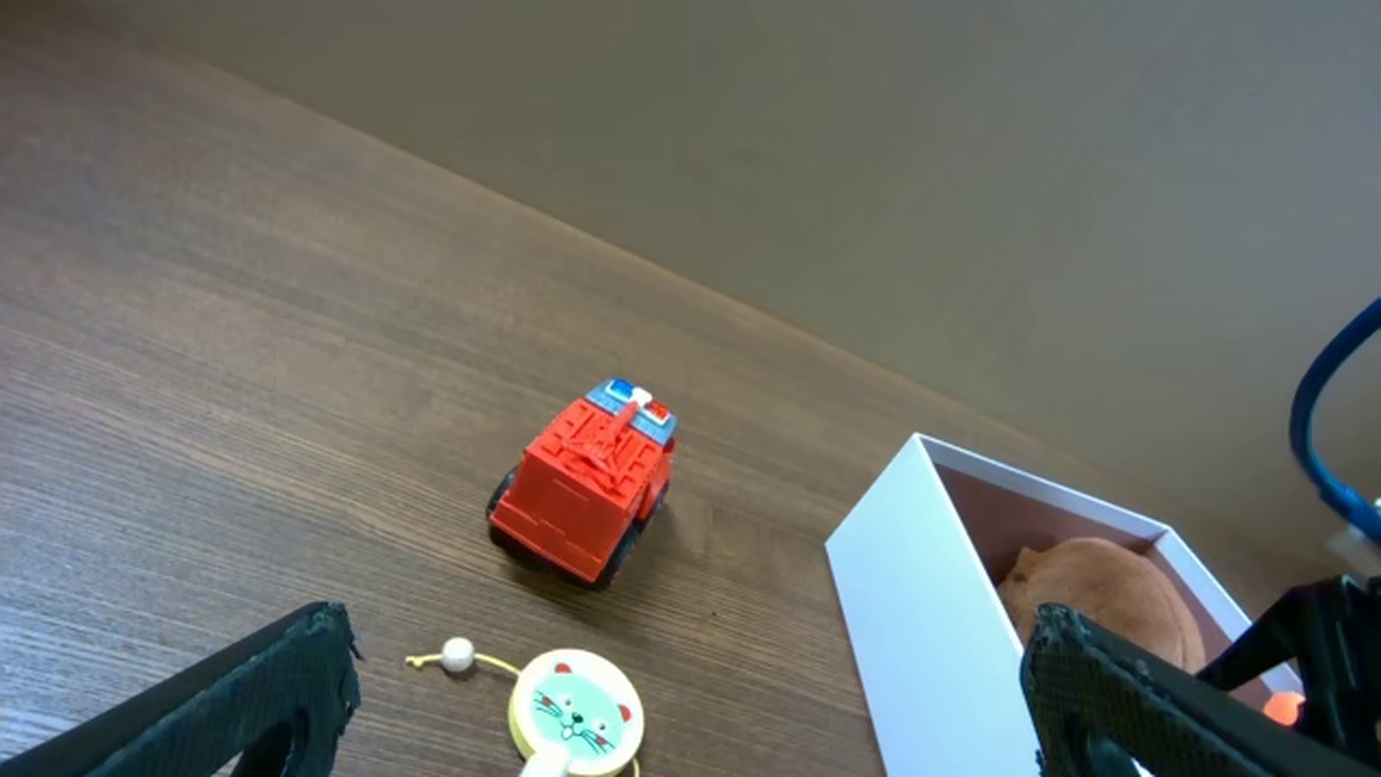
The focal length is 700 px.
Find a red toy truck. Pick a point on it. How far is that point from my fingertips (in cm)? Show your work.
Where the fingertips would meet: at (685, 638), depth ≈ 9.5 cm
Red toy truck: at (577, 497), depth ≈ 27.0 cm
Ahead = object depth - fingertip depth = 27.0 - 9.5 = 17.5 cm
Right of the fingertips ≈ -4.3 cm
Down from the fingertips ≈ 0.8 cm
Distance = √(ahead² + right² + down²) = √(17.5² + (-4.3)² + 0.8²) = 18.0 cm
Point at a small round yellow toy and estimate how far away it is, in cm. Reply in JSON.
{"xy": [577, 719], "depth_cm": 25.2}
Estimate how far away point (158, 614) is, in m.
0.226
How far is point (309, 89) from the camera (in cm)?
55.6
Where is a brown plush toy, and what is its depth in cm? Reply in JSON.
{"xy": [1086, 575], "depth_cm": 36.1}
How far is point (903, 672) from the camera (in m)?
0.305
